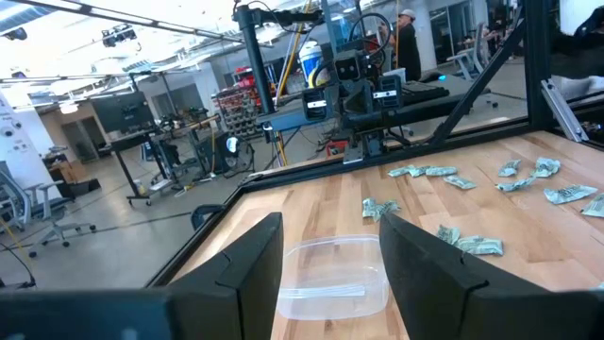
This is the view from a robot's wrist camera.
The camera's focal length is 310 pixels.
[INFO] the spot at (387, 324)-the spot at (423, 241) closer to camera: the spot at (423, 241)
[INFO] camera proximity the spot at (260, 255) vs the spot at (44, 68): the spot at (260, 255)
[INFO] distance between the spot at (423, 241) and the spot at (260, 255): 4.3 centimetres
